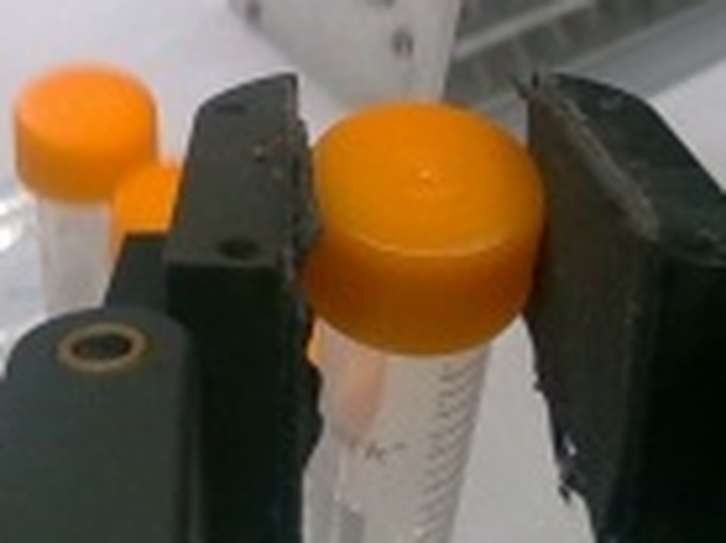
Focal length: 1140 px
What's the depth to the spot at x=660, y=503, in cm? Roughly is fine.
About 9 cm.

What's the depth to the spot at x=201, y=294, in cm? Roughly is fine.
About 8 cm.

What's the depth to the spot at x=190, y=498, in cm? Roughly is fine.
About 6 cm.

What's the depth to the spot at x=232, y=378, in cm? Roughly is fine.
About 8 cm.

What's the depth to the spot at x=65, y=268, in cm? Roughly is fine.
About 17 cm.

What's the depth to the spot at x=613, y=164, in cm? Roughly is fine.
About 9 cm.

